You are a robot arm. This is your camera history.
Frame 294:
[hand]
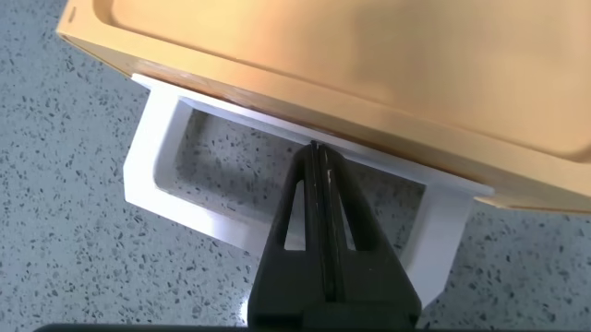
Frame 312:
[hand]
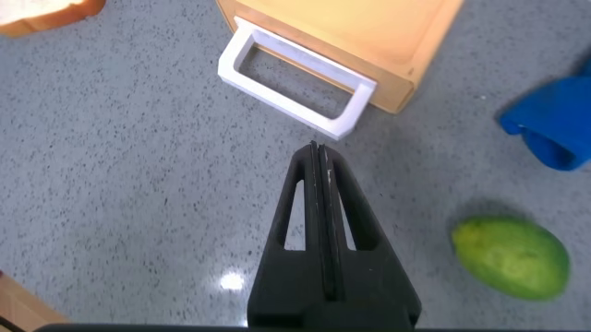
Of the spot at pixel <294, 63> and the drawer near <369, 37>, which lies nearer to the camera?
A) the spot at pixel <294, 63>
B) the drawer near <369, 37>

B)

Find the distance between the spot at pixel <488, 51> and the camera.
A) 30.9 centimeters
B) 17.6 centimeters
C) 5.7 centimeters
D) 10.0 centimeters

A)

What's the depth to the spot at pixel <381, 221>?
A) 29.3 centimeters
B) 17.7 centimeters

A)

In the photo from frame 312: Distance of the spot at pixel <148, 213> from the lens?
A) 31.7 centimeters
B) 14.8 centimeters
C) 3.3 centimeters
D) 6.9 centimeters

A)

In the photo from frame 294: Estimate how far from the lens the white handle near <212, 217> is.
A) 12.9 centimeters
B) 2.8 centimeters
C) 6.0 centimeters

A)

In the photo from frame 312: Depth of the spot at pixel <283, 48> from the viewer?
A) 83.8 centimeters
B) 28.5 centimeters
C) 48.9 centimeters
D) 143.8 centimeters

B)

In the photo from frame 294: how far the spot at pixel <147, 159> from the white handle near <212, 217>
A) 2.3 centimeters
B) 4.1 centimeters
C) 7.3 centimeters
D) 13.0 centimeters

B)

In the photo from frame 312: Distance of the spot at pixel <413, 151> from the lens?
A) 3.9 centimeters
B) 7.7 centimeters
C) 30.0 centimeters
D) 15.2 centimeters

C)

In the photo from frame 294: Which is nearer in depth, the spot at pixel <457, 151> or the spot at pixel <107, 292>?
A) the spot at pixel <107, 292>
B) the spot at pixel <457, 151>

B)

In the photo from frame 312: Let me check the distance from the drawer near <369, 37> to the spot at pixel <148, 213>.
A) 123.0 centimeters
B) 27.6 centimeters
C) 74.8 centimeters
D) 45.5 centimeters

B)

